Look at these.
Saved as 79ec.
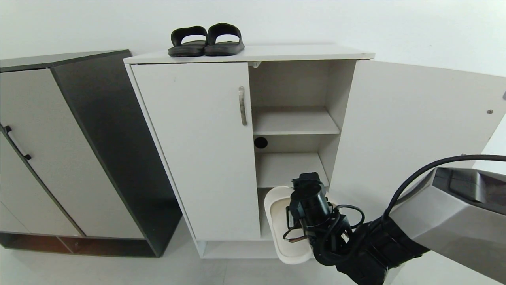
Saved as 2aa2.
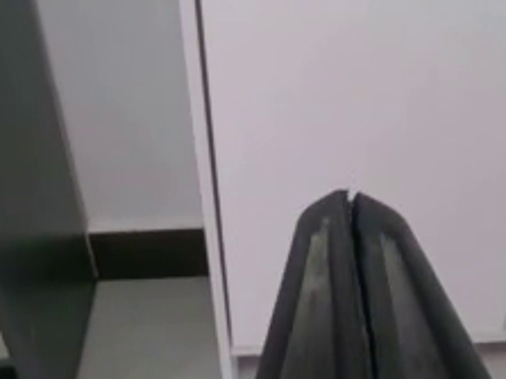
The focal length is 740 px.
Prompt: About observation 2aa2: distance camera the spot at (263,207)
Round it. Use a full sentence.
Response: The z-distance from the camera to the spot at (263,207) is 56 cm.

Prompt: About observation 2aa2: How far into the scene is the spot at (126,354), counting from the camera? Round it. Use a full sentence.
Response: Relative to the camera, the spot at (126,354) sits at a depth of 83 cm.

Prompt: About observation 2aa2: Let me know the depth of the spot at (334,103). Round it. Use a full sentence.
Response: The z-distance from the camera to the spot at (334,103) is 52 cm.

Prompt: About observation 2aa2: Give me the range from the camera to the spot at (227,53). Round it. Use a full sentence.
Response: The estimated depth of the spot at (227,53) from the camera is 49 cm.

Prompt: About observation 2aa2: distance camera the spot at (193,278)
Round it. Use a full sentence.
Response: The z-distance from the camera to the spot at (193,278) is 93 cm.

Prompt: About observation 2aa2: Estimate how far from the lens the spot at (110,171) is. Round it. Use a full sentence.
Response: The depth of the spot at (110,171) is 86 cm.

